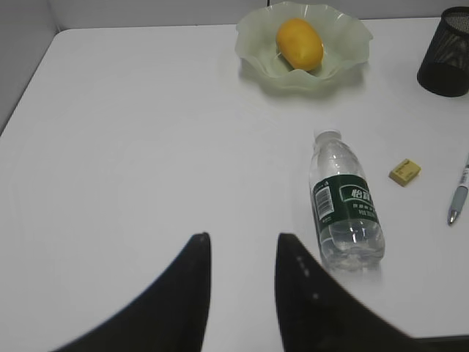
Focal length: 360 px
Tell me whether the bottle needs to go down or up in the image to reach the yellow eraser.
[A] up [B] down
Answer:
[A]
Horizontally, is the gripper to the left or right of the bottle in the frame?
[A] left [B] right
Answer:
[A]
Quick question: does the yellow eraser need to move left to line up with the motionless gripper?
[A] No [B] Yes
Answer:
[B]
